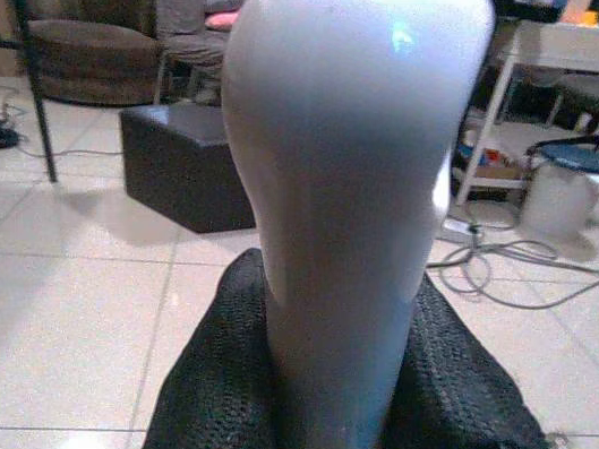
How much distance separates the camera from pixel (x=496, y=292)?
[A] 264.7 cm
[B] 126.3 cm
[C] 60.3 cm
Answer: [B] 126.3 cm
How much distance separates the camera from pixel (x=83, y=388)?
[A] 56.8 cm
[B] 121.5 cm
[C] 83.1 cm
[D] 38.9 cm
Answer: [C] 83.1 cm
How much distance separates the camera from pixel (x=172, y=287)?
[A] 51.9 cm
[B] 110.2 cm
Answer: [B] 110.2 cm
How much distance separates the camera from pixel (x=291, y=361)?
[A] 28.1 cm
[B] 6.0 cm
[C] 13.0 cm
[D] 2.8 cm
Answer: [B] 6.0 cm
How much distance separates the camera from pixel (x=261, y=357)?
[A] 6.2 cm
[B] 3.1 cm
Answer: [A] 6.2 cm
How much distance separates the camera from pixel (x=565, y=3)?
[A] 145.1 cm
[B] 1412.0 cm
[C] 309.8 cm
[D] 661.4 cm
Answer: [A] 145.1 cm
